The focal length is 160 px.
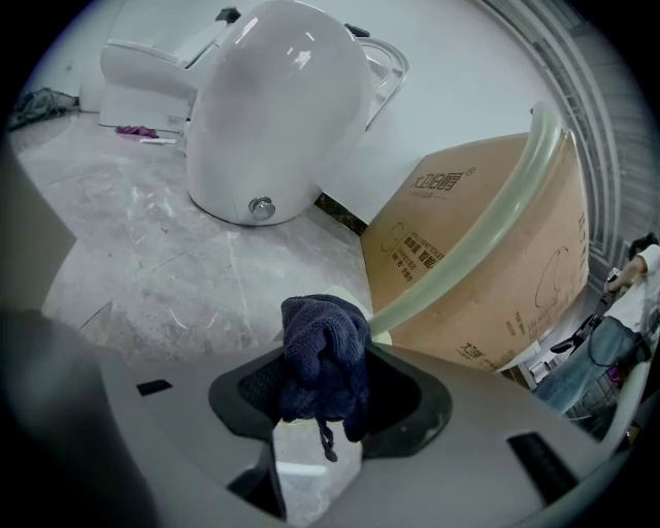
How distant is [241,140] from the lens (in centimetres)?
19.6

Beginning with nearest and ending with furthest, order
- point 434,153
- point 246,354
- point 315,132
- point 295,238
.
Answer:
point 246,354 → point 315,132 → point 295,238 → point 434,153

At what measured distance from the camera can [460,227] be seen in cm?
27.4

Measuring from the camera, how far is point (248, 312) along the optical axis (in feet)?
0.644

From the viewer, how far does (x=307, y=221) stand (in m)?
0.626

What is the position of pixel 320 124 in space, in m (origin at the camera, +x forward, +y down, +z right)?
(0.238, -0.273, -0.020)

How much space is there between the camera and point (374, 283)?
489 mm

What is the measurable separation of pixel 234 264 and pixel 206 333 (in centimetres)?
12.9

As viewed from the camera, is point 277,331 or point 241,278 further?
point 241,278

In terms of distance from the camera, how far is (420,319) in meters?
0.266

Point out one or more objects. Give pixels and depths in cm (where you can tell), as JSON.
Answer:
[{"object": "cloth", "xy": [324, 355], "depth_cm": 8.9}, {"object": "brush handle", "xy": [475, 236]}]

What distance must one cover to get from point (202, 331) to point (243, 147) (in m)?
0.283

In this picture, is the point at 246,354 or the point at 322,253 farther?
the point at 322,253

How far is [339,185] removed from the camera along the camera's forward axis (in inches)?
33.86

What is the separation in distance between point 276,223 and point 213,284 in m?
0.280

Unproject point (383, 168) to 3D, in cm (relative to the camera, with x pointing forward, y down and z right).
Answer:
(78.6, -56.0, 30.2)

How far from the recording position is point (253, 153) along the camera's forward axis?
0.220 meters

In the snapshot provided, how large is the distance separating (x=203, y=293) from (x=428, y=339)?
0.379 m
